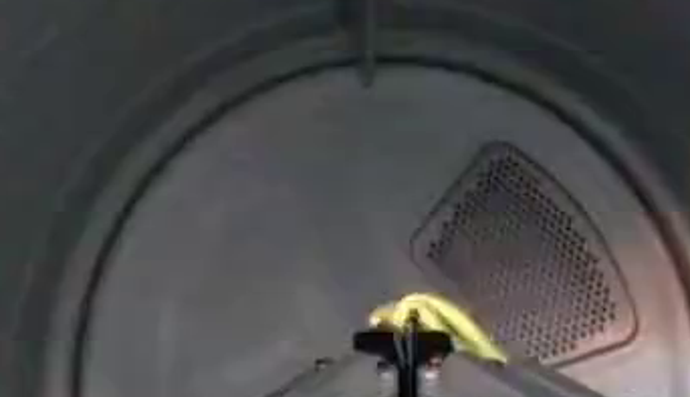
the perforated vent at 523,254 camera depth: 68 cm
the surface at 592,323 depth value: 67 cm
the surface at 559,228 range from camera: 67 cm
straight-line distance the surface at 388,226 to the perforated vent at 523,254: 14 cm
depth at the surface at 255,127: 67 cm
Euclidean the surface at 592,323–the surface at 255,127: 39 cm
